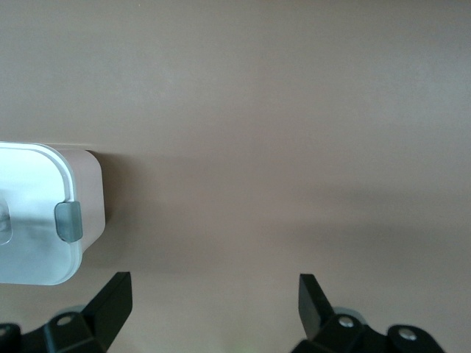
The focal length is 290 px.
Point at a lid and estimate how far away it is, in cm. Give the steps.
Pixel: (40, 207)
Edges: (40, 145), (40, 284)
Size in the image = 284 - 145 = 139 px
Actual size ≈ 22.8 cm
Distance from the camera = focal length × actual size / size in the image = 290 × 22.8 / 139 = 47.6 cm
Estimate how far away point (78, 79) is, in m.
0.548
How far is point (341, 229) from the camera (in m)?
0.572
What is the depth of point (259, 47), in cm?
51.7
